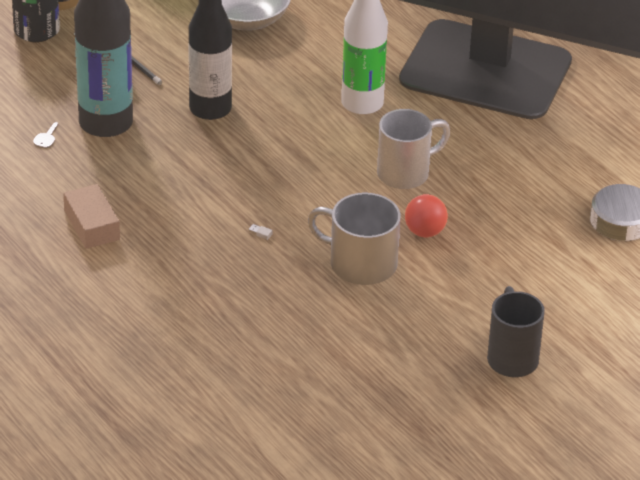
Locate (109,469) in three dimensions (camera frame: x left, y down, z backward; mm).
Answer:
(254, 277, -3184)

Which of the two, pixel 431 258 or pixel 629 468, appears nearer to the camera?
pixel 629 468

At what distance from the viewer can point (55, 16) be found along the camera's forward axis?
3797 mm

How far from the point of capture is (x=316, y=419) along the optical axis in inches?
128.18

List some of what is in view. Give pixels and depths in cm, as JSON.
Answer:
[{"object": "box", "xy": [91, 216], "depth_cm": 347.9}, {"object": "ball", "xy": [426, 216], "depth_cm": 347.6}]

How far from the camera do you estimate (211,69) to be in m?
3.631

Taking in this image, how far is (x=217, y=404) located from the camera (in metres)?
3.271

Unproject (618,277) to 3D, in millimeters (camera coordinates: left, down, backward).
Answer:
(-392, 49, -3466)

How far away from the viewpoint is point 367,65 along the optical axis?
3.652m

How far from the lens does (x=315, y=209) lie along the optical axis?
3.448 metres

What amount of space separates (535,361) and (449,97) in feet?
1.808

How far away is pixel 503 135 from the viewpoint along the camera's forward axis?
3.681m

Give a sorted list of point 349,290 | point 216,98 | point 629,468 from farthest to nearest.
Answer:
point 216,98 → point 349,290 → point 629,468

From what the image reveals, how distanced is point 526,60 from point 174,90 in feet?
1.666

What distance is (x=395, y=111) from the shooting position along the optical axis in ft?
11.752

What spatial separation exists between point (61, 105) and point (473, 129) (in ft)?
1.898

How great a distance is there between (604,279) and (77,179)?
726mm

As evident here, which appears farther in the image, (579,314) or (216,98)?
(216,98)
